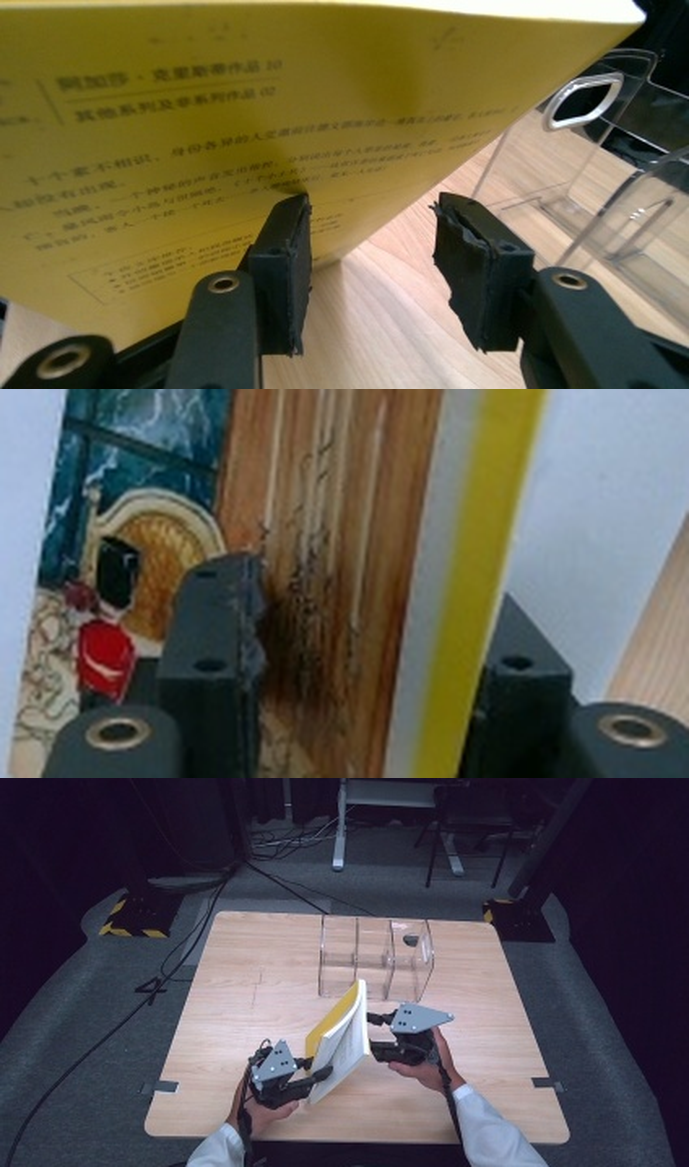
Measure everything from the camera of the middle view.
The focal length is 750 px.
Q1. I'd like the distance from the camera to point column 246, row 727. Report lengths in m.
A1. 0.08 m

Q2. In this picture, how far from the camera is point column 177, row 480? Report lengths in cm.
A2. 13 cm

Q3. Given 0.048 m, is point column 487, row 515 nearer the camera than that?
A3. No

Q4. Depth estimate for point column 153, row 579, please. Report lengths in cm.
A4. 14 cm

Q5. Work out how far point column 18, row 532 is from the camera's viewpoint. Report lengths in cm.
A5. 14 cm

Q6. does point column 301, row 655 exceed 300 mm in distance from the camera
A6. No

